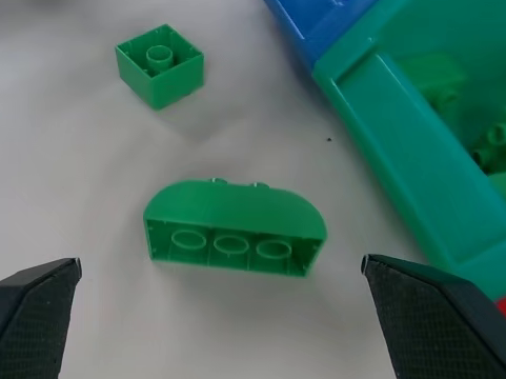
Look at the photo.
Prompt: How wide should I open the fingers to get around the green block at pixel (160, 63)?
A. 4.0 centimetres
B. 1.9 centimetres
Response: A.

Prompt: How far away from the viewer does the green block at pixel (160, 63) sit?
A. 35.2 centimetres
B. 12.3 centimetres
C. 20.8 centimetres
D. 7.2 centimetres
Response: C.

